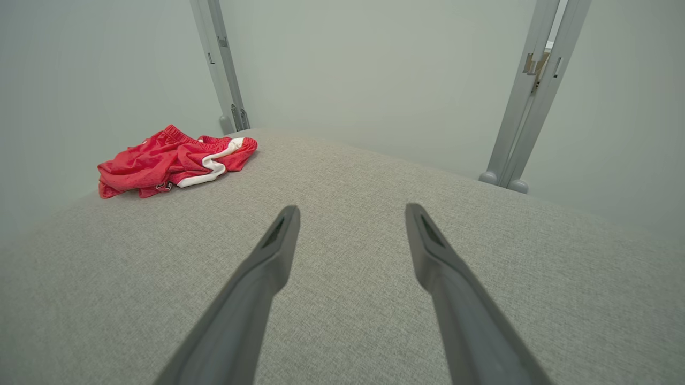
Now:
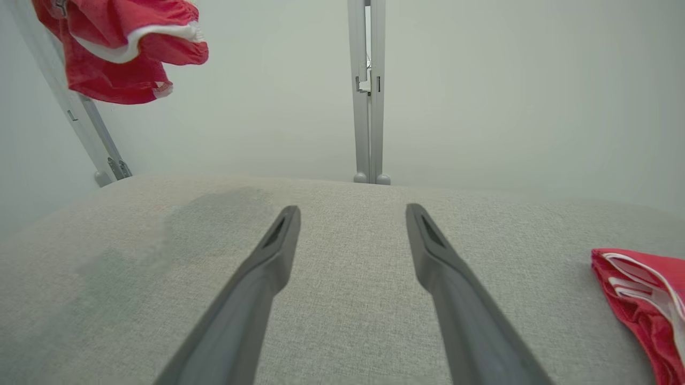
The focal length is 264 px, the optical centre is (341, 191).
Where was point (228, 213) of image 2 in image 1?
[361, 195]
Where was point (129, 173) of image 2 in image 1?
[247, 123]
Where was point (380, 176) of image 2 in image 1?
[515, 182]
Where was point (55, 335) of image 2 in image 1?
[184, 290]
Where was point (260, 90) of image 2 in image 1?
[398, 56]
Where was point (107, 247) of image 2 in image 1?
[238, 201]
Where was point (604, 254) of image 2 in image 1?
out of view
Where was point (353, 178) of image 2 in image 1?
[479, 176]
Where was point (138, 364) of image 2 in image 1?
[269, 365]
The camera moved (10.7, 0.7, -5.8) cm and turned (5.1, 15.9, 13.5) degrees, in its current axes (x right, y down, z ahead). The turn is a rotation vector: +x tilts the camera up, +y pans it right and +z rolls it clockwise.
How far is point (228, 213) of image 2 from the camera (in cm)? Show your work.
Match in image 1: (361, 195)
Lens distortion: small
Corrected for the turn = (361, 195) rotated by (-5.1, -15.9, -13.5) degrees = (291, 223)
Disparity in x = 291 - 228 = 63 px
Pixels from centre = 291 - 341 = -50 px
Depth = (focal length * move right - pixels from centre * move ahead) / disparity = (264 * 10.7 - (-50) * (-5.8)) / 63 = (2824.8 - 290) / 63 = 2534.8 / 63 = 40.2 cm
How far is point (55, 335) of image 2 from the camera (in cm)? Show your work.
Match in image 1: (184, 290)
Lens distortion: too large to triangulate
Estimated depth ≈ 24.6 cm
